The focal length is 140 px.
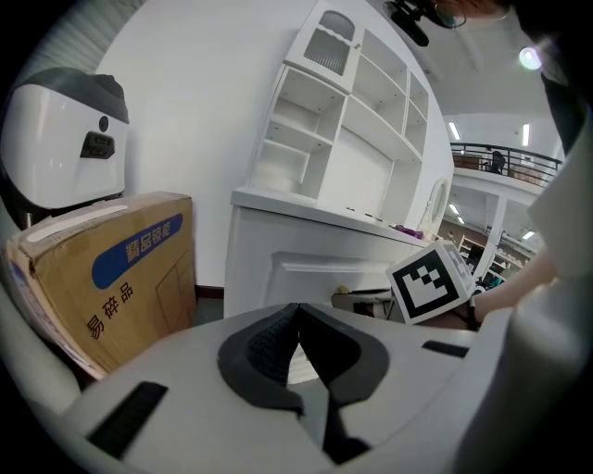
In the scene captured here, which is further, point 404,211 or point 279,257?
point 404,211

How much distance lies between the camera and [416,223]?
4.199 feet

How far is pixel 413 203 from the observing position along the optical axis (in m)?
0.763

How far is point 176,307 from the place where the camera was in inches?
16.88

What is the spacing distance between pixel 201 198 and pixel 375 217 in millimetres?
1101

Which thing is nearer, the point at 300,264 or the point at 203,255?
the point at 300,264

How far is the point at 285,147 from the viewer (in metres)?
0.640

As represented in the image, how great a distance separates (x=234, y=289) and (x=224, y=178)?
588mm

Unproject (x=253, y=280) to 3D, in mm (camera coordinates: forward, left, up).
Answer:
(180, 57, -60)

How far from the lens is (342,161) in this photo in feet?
2.510

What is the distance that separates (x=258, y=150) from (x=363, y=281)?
0.493 m

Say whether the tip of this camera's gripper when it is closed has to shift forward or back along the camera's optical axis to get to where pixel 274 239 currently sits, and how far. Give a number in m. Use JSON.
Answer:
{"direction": "forward", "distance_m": 0.056}

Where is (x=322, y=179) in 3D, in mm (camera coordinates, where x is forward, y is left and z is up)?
(526, -108, 228)

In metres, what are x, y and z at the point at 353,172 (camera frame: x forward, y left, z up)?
(0.812, -0.370, 0.409)

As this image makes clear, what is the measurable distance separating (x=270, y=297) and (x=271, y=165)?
0.646 m

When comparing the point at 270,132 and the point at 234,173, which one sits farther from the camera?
the point at 234,173

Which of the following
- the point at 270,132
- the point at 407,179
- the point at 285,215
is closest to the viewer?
the point at 285,215

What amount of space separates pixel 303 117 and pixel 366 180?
0.567m

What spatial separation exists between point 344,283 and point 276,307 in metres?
0.178

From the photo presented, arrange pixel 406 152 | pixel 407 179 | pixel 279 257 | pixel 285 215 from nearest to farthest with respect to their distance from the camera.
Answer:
pixel 285 215 → pixel 279 257 → pixel 406 152 → pixel 407 179

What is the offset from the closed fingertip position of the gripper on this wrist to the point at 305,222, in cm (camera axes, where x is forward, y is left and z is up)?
(6.0, -0.4, 7.0)

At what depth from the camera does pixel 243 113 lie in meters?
0.496

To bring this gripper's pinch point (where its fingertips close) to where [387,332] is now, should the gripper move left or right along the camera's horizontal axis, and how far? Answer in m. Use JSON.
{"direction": "right", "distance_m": 0.041}

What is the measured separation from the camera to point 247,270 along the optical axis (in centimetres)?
17.2

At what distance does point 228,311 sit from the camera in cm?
19.4

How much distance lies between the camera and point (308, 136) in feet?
1.517

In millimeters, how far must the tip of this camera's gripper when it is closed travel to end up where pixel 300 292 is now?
110
